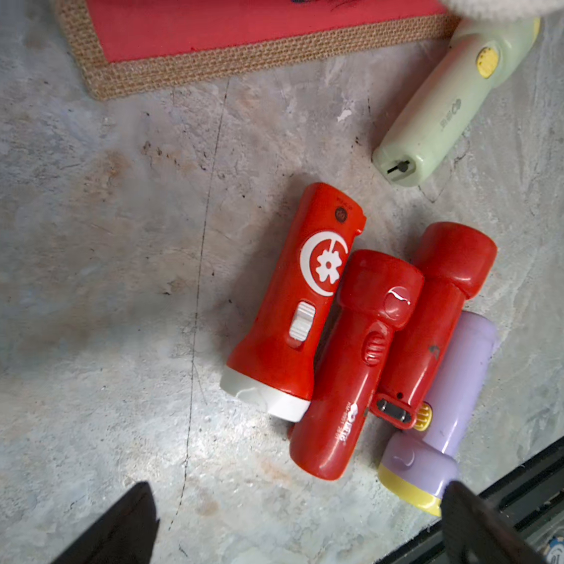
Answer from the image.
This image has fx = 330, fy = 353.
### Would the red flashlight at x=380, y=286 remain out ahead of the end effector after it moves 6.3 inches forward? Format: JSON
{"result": false}

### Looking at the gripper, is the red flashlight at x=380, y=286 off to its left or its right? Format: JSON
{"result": "right"}

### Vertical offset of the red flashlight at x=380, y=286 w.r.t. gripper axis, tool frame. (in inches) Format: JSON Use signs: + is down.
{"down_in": -0.5}

